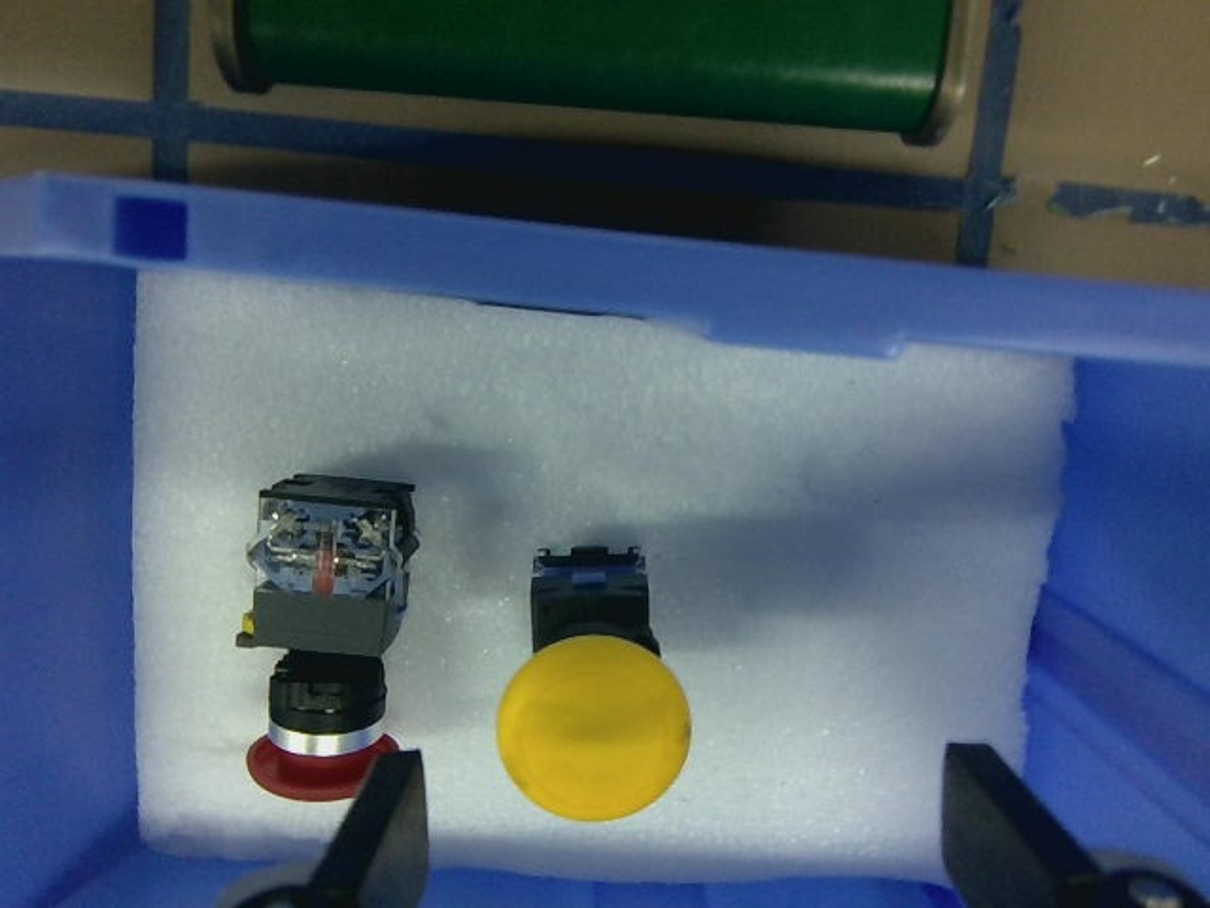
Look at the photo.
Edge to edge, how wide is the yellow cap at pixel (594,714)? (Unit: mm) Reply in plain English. I'd put it at 39 millimeters.
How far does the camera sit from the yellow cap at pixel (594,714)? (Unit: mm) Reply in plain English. Maybe 176 millimeters.
